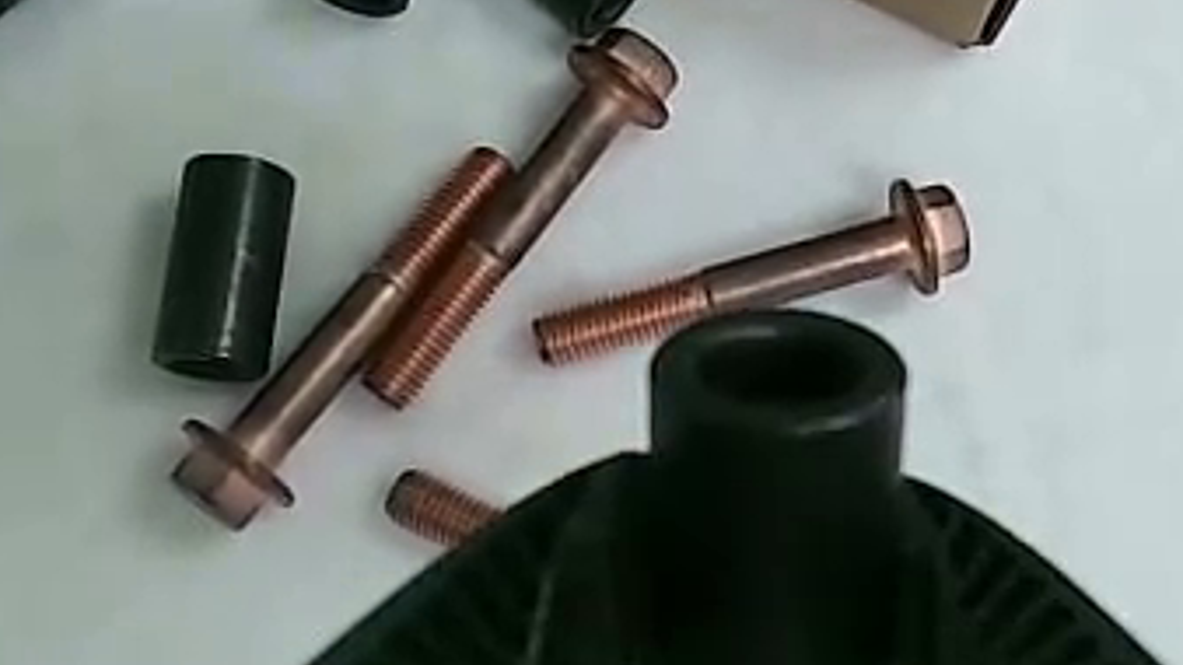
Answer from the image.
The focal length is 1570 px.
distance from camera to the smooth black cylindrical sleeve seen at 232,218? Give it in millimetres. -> roughly 252 mm
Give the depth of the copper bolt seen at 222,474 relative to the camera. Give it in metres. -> roughly 0.238 m
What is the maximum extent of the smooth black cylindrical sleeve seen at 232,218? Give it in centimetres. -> roughly 3.6 cm
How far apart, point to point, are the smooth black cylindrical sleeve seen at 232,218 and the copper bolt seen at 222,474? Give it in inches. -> roughly 1.6 in
